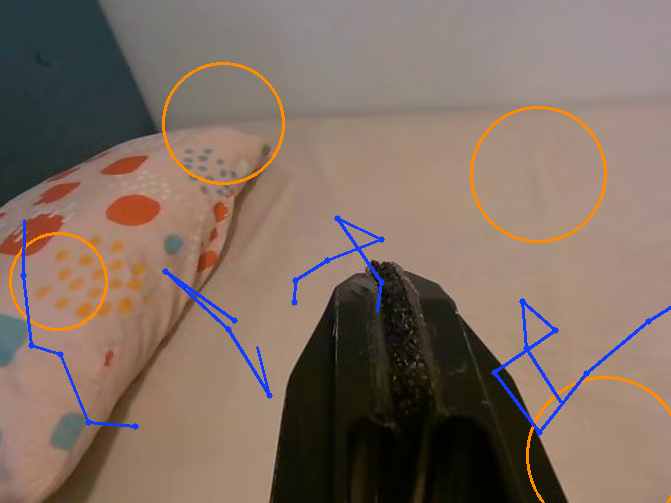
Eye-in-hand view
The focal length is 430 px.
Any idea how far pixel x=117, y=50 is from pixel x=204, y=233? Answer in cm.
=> 69.1
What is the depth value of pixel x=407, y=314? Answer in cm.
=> 7.8
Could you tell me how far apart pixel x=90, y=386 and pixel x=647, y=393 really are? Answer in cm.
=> 52.9
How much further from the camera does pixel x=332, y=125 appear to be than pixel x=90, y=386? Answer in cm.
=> 54.4
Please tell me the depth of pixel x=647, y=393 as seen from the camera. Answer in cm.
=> 40.4
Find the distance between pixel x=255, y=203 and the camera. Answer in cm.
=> 76.4
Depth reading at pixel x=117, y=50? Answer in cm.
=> 100.9
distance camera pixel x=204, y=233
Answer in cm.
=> 59.7
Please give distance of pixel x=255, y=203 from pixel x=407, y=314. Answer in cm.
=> 70.9
